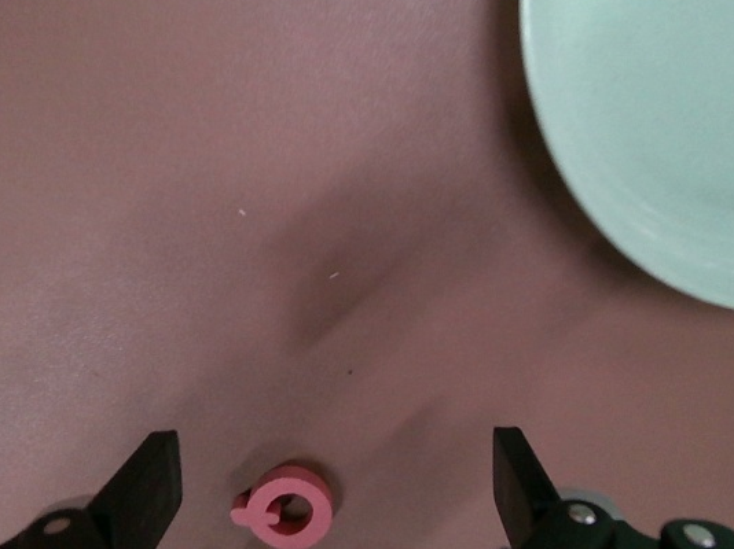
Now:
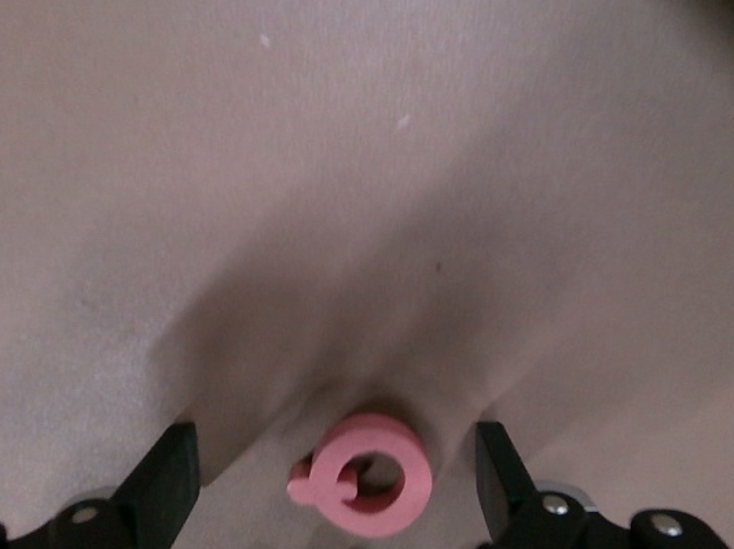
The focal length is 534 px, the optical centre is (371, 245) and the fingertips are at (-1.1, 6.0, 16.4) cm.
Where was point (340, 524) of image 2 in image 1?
[265, 540]
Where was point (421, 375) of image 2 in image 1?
[334, 444]
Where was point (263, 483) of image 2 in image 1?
[213, 508]
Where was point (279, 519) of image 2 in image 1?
[223, 533]
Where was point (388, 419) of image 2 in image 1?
[306, 472]
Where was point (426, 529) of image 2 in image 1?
[327, 547]
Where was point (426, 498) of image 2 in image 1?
[327, 528]
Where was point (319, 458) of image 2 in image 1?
[255, 494]
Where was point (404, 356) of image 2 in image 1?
[322, 430]
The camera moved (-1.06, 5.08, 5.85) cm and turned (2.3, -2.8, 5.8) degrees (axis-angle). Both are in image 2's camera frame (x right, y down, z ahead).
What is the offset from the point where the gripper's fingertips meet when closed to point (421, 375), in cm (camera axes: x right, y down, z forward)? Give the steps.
In image 1: (334, 444)
Lens distortion: small
Corrected for the turn = (334, 444) rotated by (-2.3, 2.8, -5.8) degrees = (381, 470)
Shift in y = 470 - 375 = 95 px
Pixels from centre = 470 - 245 = 225 px
Depth = (focal length · move down - pixels from centre · move ahead) / shift = (534 · 5.08 - 225 · 5.85) / 95 = (2712.72 - 1316.25) / 95 = 1396.47 / 95 = 14.7 cm
Right of the camera = (x - centre x) · depth / focal length = (421 - 371) · 14.7 / 534 = 1.4 cm
Down from the camera = (y - centre y) · depth / focal length = (375 - 245) · 14.7 / 534 = 3.6 cm
Offset = (right, down, depth) - fingertips = (1.4, 3.6, 14.7) - (-1.1, 6.0, 16.4) = (2.5, -2.4, -1.7) cm
Between the fingers? no
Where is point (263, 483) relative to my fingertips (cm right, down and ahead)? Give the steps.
In image 1: (213, 508)
Lens distortion: small
Corrected for the turn = (213, 508) rotated by (-2.3, 2.8, -5.8) degrees = (266, 545)
Shift in y = 545 - 483 = 62 px
Pixels from centre = 545 - 245 = 300 px
Depth = (focal length · move down - pixels from centre · move ahead) / shift = (534 · 5.08 - 300 · 5.85) / 62 = (2712.72 - 1755) / 62 = 957.72 / 62 = 15.4 cm
Right of the camera = (x - centre x) · depth / focal length = (263 - 371) · 15.4 / 534 = -3.1 cm
Down from the camera = (y - centre y) · depth / focal length = (483 - 245) · 15.4 / 534 = 6.9 cm
Offset = (right, down, depth) - fingertips = (-3.1, 6.9, 15.4) - (-1.1, 6.0, 16.4) = (-2.0, 0.9, -1.0) cm
Between the fingers? maybe
